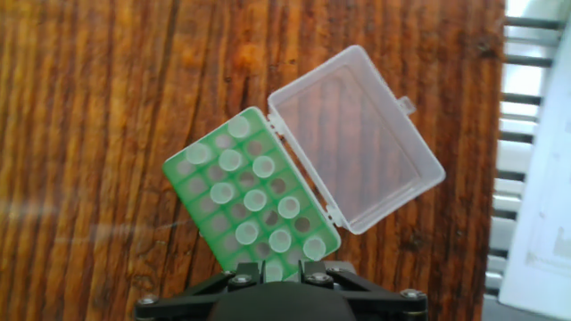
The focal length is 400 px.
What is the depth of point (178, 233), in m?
0.439
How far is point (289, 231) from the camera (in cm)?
28.9
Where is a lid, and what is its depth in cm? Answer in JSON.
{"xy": [340, 119], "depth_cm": 42.6}
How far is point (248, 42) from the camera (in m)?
0.437
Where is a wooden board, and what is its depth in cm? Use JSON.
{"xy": [129, 72], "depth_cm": 44.6}
